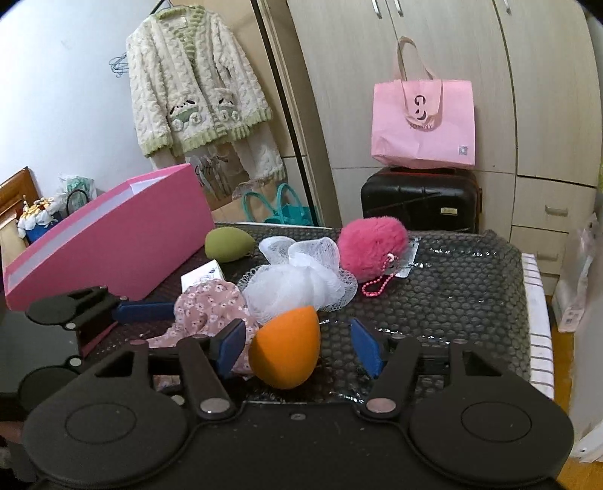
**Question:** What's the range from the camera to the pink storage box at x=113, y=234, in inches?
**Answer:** 10.0 inches.

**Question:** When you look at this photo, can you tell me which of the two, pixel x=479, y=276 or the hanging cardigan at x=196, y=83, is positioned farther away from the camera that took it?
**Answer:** The hanging cardigan at x=196, y=83.

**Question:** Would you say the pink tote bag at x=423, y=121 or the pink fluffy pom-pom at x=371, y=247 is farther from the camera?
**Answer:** The pink tote bag.

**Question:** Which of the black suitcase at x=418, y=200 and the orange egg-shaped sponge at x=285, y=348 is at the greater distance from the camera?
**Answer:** The black suitcase.

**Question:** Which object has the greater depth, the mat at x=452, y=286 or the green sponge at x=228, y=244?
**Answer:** The green sponge.

